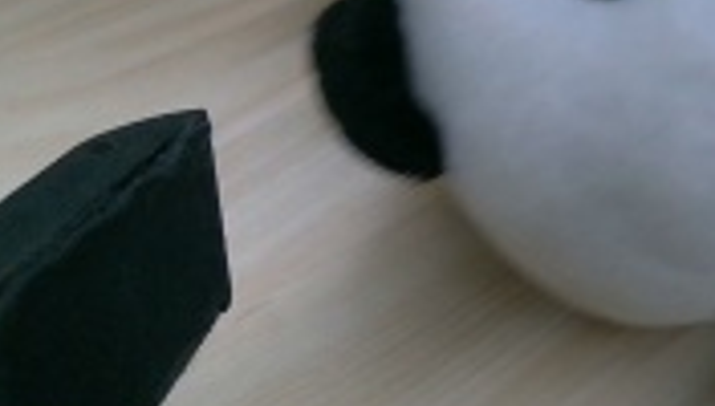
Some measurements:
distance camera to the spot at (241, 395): 19.6 centimetres
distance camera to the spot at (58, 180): 8.7 centimetres
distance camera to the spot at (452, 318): 20.1 centimetres
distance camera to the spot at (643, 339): 19.7 centimetres
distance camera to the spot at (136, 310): 8.6 centimetres
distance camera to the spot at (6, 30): 24.2 centimetres
